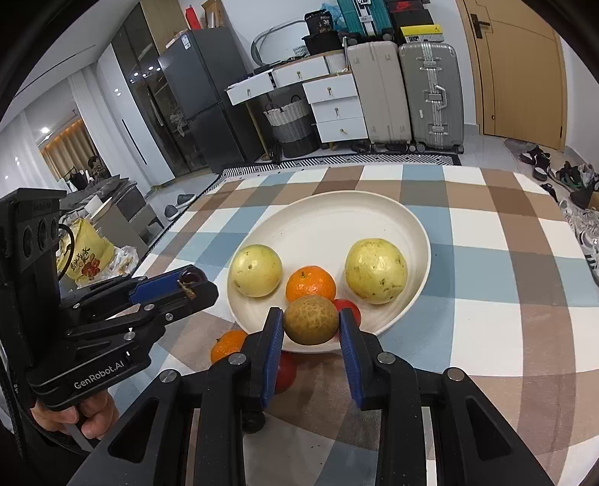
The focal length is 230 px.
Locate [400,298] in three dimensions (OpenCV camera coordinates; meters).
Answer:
(0.089, 0.049, 0.190)

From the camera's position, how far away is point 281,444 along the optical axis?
5.24 inches

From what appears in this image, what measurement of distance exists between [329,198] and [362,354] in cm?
25.7

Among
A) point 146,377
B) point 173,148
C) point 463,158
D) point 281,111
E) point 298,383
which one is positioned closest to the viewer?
point 298,383

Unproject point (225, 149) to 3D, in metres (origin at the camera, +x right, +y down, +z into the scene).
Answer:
(-0.743, -0.952, 2.138)

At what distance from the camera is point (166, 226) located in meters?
1.912

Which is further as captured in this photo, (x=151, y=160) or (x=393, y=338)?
(x=151, y=160)

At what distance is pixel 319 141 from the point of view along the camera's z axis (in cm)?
198.6

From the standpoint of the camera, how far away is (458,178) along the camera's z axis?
302mm

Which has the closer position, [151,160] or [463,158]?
[463,158]

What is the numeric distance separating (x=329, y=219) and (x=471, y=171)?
0.272 metres

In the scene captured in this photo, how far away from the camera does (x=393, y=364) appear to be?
2.69 inches

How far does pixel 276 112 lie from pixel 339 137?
568 millimetres

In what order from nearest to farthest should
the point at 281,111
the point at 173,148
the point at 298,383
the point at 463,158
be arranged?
the point at 298,383 < the point at 463,158 < the point at 281,111 < the point at 173,148

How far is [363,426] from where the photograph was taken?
0.128 m

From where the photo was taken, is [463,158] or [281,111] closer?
[463,158]

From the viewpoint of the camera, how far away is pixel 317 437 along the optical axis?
13.1 centimetres

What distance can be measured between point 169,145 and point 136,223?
5.064 ft

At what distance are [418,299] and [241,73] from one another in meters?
2.493

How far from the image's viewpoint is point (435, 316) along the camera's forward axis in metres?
0.174

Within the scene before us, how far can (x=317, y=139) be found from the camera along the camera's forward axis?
197.5 cm

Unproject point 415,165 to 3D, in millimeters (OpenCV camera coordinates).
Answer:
(205, -142, 364)

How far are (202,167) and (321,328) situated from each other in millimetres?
3023
